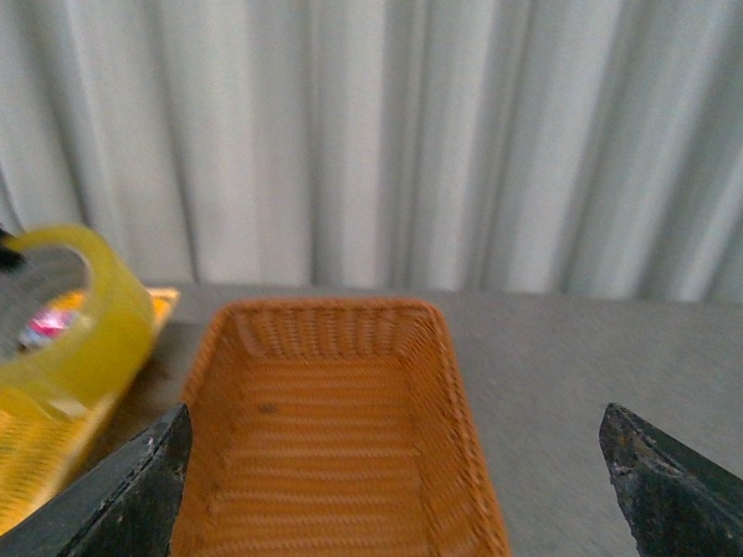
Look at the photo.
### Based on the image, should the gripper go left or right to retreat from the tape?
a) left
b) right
b)

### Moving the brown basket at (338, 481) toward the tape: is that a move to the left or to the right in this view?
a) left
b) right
a)

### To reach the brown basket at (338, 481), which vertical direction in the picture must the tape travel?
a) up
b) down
b)

